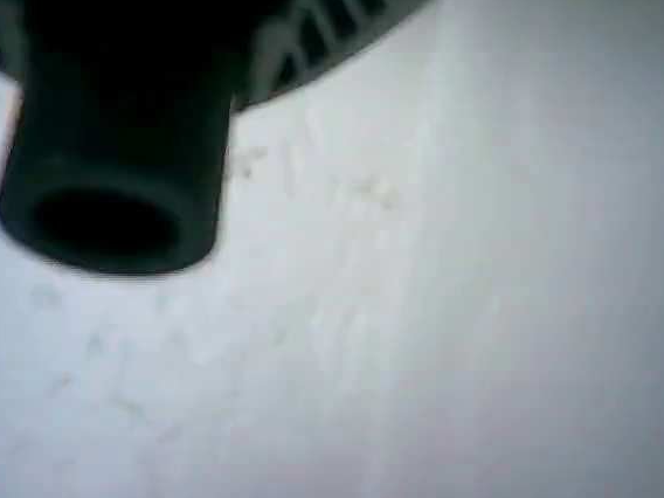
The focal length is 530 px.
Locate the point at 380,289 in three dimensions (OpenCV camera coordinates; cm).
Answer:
(2.2, 1.8, 24.2)

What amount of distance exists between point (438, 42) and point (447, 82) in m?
0.017

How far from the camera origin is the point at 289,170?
0.761 feet

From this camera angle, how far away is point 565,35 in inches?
9.12

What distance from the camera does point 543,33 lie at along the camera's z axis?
0.757 ft

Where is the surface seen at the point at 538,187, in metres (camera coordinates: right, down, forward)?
(0.093, -0.028, 0.241)

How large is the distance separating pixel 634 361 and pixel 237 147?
0.211 metres

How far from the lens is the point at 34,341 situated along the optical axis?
235 mm

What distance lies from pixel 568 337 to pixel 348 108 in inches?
5.83

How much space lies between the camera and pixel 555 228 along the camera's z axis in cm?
24.4

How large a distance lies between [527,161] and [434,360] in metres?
0.100

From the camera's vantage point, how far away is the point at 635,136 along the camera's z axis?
0.240 metres

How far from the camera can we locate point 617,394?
0.256 metres

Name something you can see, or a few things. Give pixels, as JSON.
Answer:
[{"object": "black cylindrical sleeve", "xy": [115, 177]}]

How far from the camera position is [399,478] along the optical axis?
0.255 m
